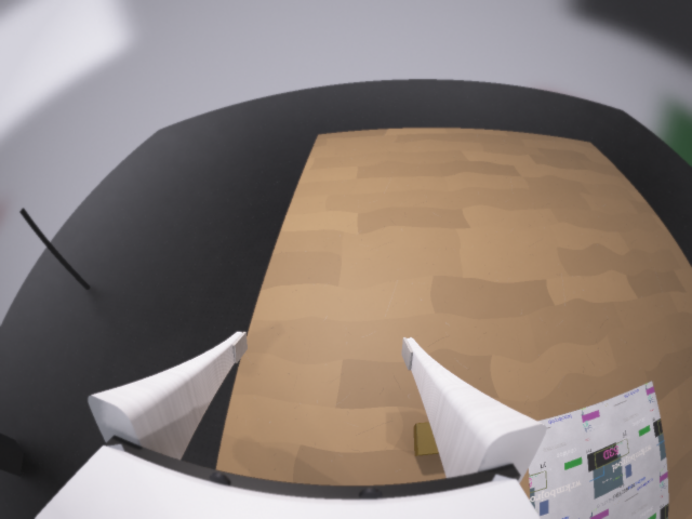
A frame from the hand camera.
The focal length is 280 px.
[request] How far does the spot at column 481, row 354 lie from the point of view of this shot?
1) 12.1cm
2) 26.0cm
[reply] 2
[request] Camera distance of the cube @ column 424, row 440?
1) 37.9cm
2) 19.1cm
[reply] 2
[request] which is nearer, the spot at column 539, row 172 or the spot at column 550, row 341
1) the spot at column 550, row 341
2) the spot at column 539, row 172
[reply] 1
